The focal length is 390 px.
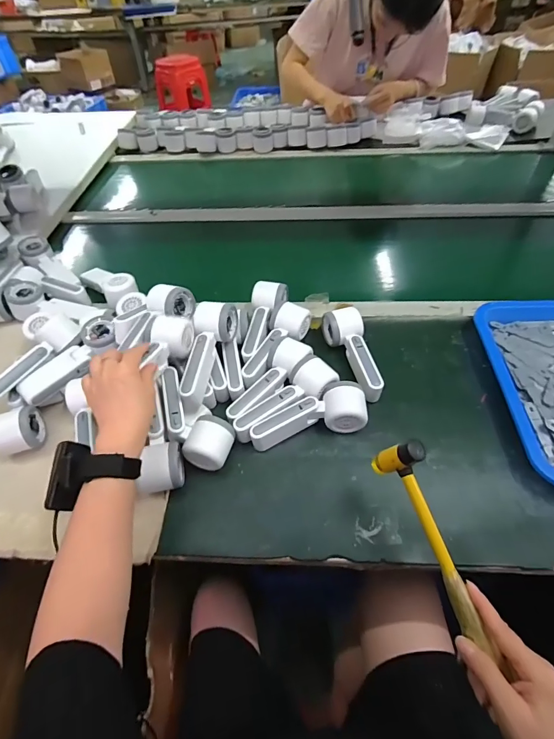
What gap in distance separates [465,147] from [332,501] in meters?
1.135

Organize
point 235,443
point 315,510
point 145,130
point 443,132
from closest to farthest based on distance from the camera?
point 315,510 → point 235,443 → point 443,132 → point 145,130

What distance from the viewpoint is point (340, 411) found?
53.0 centimetres

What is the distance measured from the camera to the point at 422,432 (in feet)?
1.828

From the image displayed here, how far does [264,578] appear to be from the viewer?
0.682 metres

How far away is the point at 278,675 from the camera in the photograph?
0.612 meters

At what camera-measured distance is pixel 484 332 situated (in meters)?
0.615

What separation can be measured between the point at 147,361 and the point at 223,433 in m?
0.137

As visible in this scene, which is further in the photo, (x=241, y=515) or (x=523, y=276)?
(x=523, y=276)

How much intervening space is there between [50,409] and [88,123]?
1.180 m

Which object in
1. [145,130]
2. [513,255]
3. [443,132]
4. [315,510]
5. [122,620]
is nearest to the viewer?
[122,620]

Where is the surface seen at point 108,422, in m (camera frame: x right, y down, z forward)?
(-0.186, 0.058, 0.428)

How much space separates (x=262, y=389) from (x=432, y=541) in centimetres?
28.5

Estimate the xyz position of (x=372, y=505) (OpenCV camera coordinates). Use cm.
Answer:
(11.9, 17.0, 48.5)

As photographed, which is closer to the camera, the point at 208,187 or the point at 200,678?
the point at 200,678

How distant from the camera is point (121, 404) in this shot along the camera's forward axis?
0.431 m

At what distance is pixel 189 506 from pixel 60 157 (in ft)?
4.340

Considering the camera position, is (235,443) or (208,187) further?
(208,187)

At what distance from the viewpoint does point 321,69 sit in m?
1.293

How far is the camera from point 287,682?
1.988ft

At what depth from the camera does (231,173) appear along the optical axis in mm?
1124

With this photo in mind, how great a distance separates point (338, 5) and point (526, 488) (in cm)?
140.7

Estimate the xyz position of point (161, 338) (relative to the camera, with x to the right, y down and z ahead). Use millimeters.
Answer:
(-161, -43, 540)
